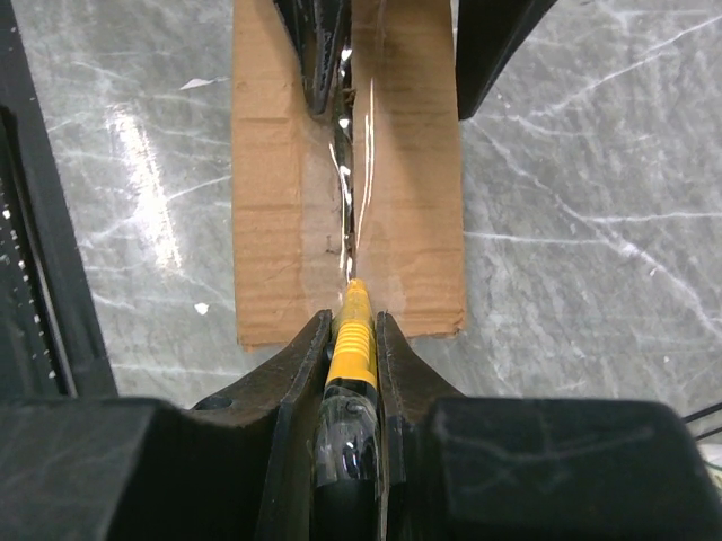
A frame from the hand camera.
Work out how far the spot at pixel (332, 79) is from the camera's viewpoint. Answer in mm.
222 millimetres, roughly.
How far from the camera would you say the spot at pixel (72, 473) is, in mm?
Looks like 31 millimetres.
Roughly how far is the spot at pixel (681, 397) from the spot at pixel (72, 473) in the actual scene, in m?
Somewhere around 0.470 metres.
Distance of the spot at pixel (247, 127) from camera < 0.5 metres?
yep
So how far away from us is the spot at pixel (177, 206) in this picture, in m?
Its depth is about 0.340 metres.
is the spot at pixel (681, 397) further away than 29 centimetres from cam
yep
